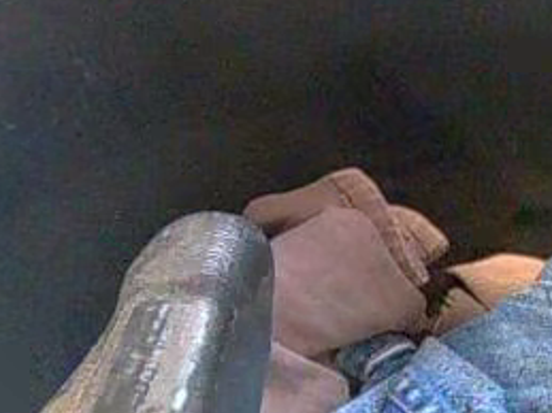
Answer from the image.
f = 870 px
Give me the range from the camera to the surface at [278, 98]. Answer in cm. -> 29.2 cm
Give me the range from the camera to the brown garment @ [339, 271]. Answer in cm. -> 29.0 cm
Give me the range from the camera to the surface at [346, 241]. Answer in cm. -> 29.3 cm
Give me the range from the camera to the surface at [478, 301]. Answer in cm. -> 34.8 cm
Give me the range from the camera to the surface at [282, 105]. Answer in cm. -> 29.5 cm
